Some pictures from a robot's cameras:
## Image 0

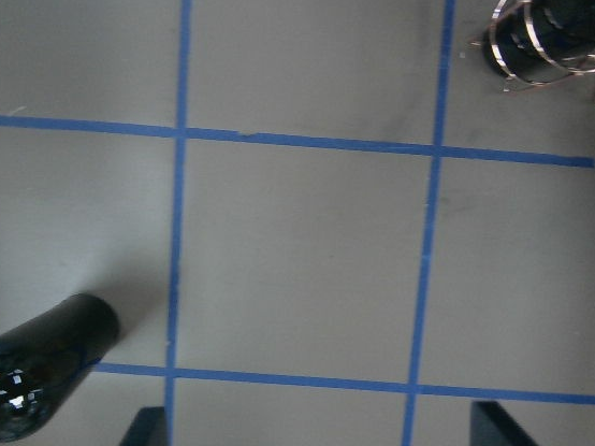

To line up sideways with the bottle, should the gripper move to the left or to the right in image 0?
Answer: left
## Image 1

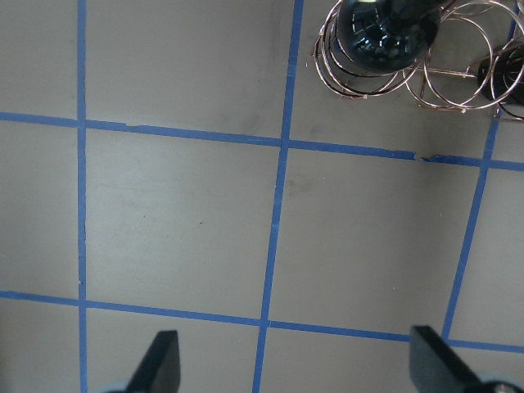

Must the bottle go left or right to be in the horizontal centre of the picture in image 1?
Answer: left
